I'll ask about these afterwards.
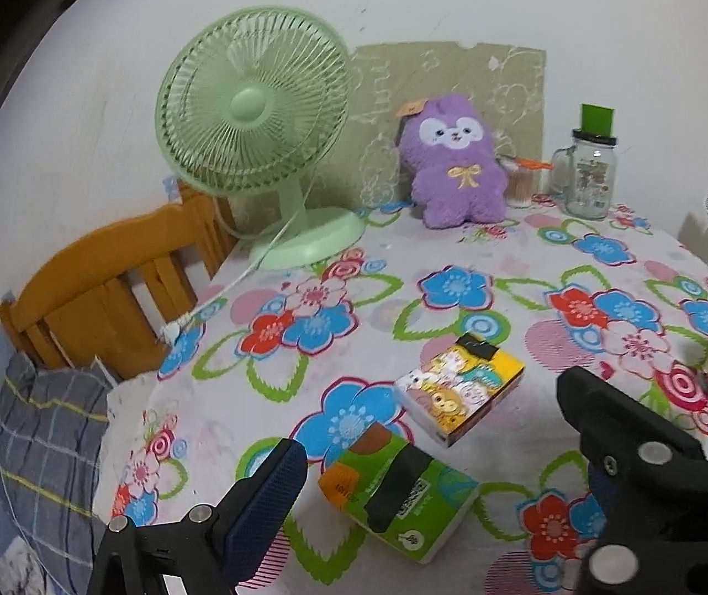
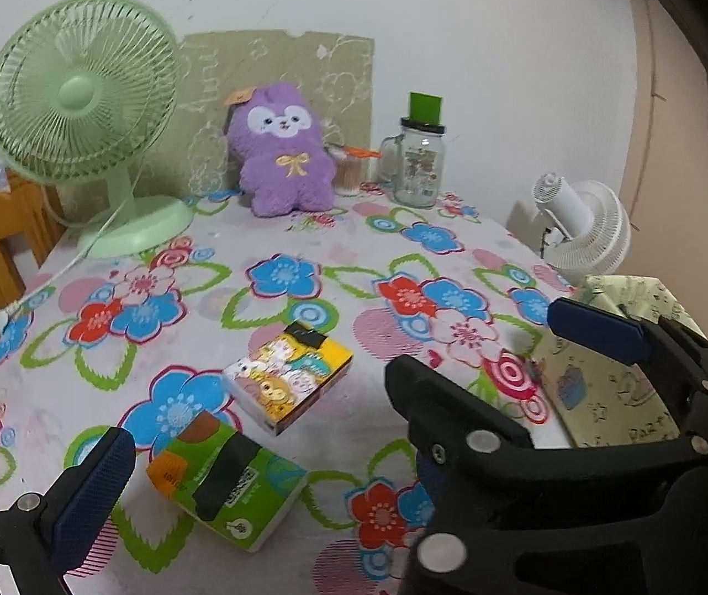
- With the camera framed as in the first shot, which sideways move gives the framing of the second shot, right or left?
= right
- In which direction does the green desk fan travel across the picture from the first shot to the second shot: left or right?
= left
